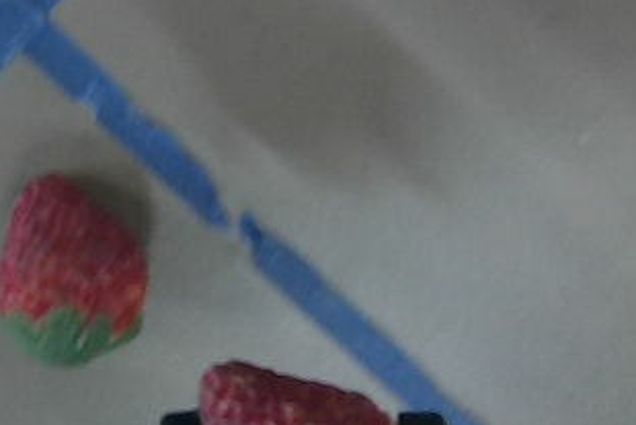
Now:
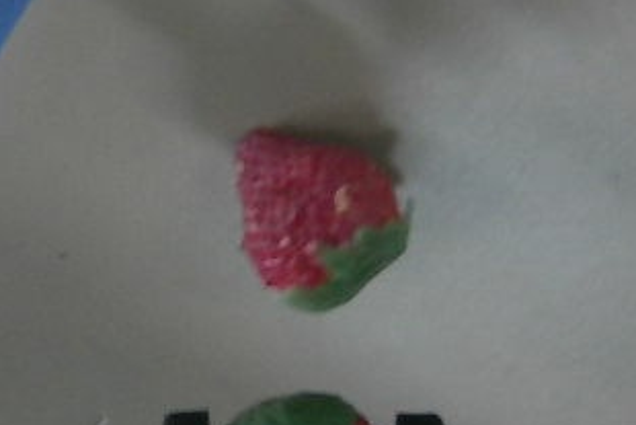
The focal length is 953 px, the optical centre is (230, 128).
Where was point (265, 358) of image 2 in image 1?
out of view
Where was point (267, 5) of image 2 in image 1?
out of view
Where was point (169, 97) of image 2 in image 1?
out of view
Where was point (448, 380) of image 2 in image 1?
out of view
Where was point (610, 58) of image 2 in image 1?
out of view
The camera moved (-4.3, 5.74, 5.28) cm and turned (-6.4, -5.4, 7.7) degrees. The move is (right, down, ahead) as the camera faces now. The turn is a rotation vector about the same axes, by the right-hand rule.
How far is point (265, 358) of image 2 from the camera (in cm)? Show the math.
In image 1: out of view, so can't triangulate
Depth by eye ~ 21.9 cm
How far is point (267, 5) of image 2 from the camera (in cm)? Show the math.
In image 1: out of view, so can't triangulate
Depth by eye ~ 18.0 cm
